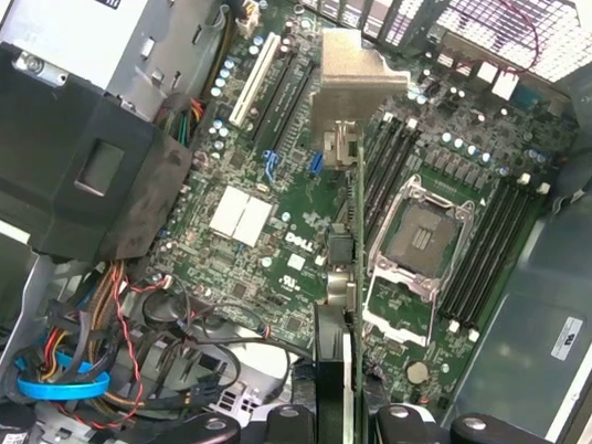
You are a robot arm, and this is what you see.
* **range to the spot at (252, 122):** 15.7 inches
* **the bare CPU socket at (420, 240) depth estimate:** 15.5 inches
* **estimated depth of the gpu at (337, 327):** 5.6 inches
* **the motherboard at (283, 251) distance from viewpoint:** 15.6 inches
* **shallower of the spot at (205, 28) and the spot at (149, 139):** the spot at (149, 139)
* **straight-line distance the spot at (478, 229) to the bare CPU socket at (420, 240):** 2.2 inches
